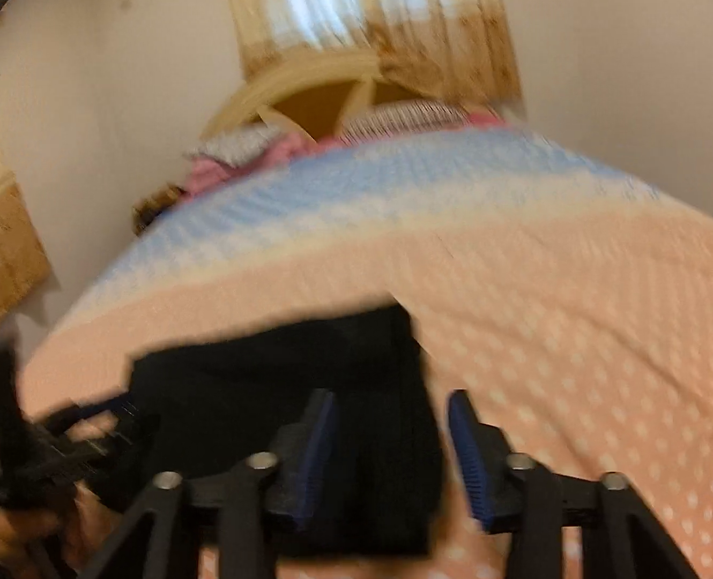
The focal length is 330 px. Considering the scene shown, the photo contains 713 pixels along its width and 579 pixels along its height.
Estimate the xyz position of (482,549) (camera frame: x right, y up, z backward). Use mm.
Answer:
(61, -131, -119)

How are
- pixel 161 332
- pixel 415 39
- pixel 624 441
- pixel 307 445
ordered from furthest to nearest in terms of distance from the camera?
pixel 415 39, pixel 161 332, pixel 624 441, pixel 307 445

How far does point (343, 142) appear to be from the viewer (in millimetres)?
1444

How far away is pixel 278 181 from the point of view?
1.037m

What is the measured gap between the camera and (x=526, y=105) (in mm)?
1554

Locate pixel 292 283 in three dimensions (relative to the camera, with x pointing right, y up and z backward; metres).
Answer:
(-0.076, 0.007, -0.391)

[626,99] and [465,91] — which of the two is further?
[465,91]

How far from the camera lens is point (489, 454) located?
0.072 m

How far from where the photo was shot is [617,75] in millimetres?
1000

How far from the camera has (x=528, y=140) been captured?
852mm

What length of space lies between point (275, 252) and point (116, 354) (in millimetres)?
309

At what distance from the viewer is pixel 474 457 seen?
72 mm

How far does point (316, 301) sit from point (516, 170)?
0.539m

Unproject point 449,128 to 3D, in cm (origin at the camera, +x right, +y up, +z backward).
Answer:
(38.2, 70.1, -126.3)

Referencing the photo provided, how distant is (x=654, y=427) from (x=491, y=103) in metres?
1.960

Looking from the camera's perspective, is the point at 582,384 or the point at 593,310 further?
the point at 593,310

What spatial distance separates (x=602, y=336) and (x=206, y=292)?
49.8cm

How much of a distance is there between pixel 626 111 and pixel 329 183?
156.7cm

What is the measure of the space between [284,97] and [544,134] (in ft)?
5.084

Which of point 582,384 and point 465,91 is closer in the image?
point 582,384

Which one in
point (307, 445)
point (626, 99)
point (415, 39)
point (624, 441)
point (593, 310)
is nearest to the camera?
point (307, 445)

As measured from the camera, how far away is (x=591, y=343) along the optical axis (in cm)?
18.2

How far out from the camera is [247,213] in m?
0.792
